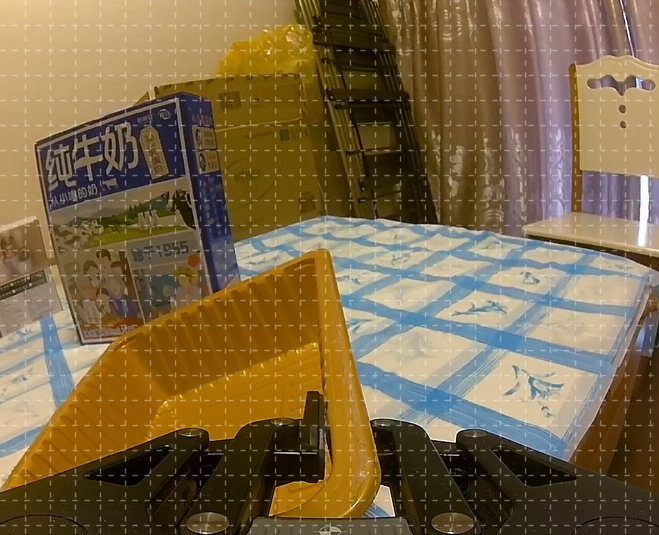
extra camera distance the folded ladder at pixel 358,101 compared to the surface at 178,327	51in
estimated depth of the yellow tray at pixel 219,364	12in
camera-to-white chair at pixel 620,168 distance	41in
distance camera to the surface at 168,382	12in
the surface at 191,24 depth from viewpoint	50in
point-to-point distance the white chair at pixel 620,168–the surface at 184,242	50in
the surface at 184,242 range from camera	17in
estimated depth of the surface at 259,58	48in
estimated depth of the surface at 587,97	42in
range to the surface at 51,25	38in
